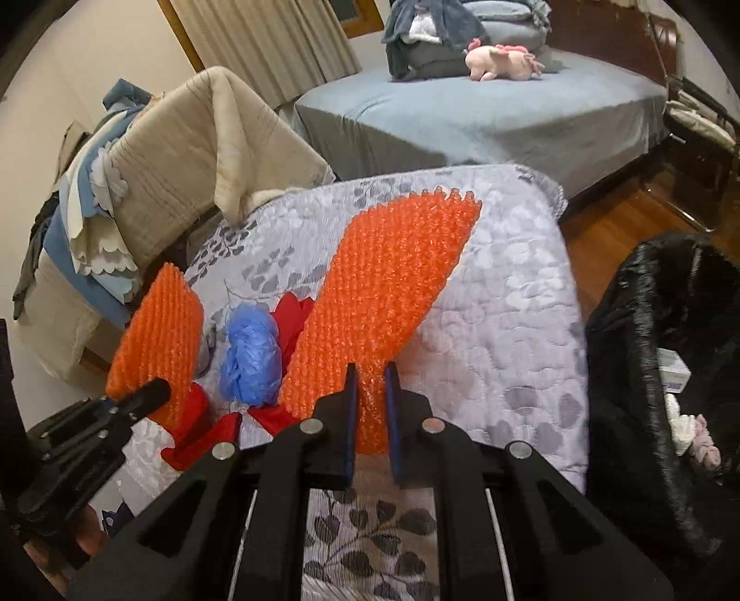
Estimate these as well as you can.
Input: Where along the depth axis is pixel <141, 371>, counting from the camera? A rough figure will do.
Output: 142 mm
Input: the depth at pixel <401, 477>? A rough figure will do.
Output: 62 mm
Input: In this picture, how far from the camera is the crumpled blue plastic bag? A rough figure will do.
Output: 215 mm
